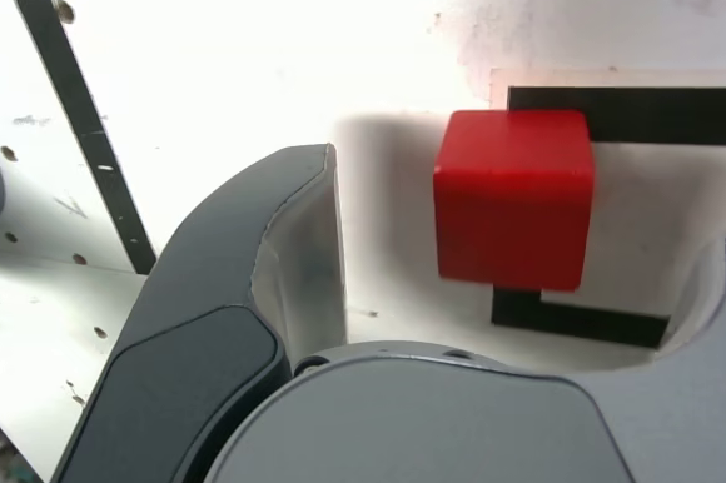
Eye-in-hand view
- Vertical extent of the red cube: 4.5 centimetres
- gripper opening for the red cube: 3.8 centimetres
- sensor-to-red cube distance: 12.4 centimetres
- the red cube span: 5.4 centimetres
